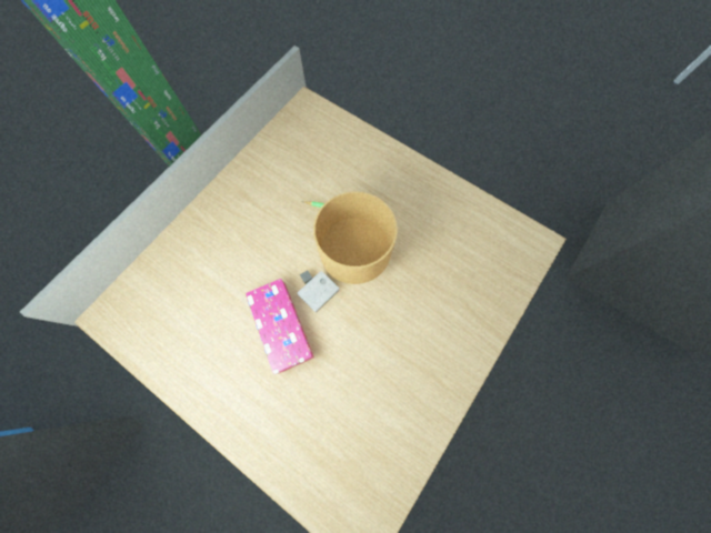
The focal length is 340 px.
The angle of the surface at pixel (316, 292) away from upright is 88°.
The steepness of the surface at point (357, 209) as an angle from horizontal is 90°.
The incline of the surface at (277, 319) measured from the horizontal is 0°.
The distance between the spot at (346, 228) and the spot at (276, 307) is 13.9 inches.
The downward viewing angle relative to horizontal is 72°.
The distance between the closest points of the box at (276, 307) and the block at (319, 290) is 1.0 inches.
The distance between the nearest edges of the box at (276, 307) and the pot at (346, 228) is 5.3 inches.
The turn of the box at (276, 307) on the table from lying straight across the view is 66°.
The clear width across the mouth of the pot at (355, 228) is 9.1 inches.
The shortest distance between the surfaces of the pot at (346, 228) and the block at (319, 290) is 0.6 inches.
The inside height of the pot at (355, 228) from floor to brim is 6.4 inches.
